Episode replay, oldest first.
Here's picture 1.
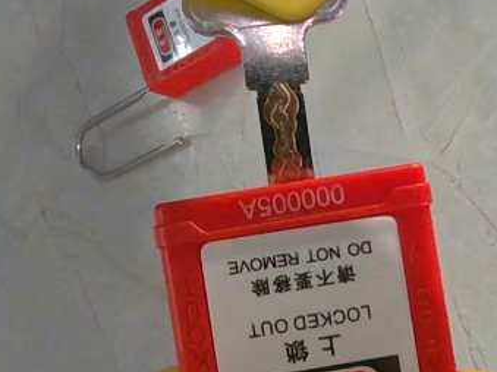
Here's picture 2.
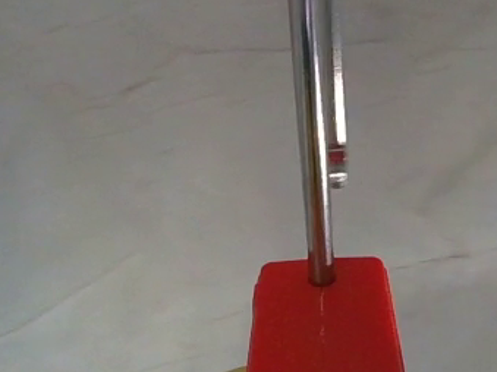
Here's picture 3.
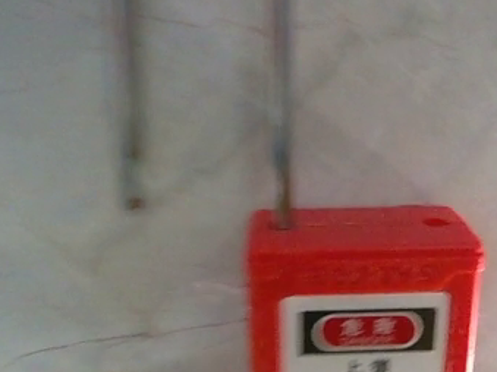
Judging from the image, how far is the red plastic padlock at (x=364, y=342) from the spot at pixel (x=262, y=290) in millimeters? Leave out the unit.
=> 19
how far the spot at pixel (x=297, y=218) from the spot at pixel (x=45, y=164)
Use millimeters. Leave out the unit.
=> 46
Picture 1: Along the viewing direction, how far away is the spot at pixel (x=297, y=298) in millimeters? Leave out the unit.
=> 76
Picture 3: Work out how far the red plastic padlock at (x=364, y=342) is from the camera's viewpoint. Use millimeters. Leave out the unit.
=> 93
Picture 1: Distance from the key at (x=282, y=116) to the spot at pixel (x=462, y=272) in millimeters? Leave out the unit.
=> 152
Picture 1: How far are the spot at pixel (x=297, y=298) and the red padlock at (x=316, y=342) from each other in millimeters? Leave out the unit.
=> 6
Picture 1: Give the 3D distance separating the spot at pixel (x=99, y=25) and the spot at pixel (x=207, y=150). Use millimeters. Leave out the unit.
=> 89
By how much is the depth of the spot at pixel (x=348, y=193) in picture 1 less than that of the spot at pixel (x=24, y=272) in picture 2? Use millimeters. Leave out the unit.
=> 149
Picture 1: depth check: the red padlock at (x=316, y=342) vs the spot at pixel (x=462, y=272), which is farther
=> spot at pixel (x=462, y=272)
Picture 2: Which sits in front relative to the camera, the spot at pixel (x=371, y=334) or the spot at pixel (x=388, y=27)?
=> spot at pixel (x=371, y=334)
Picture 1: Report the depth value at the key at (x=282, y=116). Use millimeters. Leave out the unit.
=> 85
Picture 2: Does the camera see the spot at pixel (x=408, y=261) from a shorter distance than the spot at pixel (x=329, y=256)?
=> No
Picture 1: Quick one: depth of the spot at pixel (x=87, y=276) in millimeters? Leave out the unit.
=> 290
